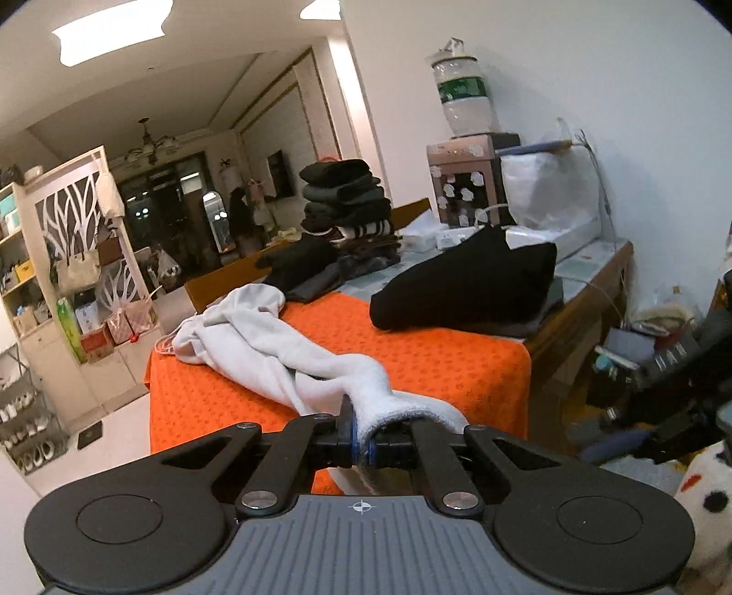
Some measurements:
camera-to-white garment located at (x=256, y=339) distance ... 63 centimetres
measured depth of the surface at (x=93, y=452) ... 172 centimetres
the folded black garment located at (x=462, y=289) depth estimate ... 57 centimetres
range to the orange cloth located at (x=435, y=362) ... 55 centimetres
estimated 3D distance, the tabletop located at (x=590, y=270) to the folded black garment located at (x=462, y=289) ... 42 centimetres
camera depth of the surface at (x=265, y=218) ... 502 centimetres
